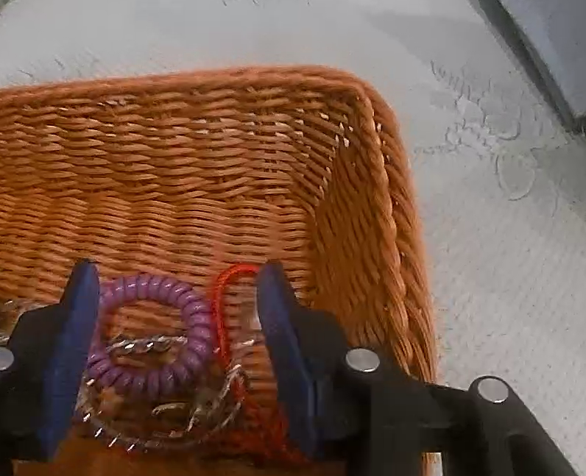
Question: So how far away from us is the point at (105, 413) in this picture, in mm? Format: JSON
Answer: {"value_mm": 157}

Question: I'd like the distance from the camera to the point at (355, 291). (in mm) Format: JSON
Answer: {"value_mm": 161}

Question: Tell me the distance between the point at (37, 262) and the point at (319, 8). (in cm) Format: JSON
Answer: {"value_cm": 32.9}

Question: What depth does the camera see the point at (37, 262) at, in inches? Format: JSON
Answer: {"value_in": 7.7}

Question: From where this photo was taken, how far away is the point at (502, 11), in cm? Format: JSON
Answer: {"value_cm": 40.9}

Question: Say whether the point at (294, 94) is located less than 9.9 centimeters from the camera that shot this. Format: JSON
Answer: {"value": false}

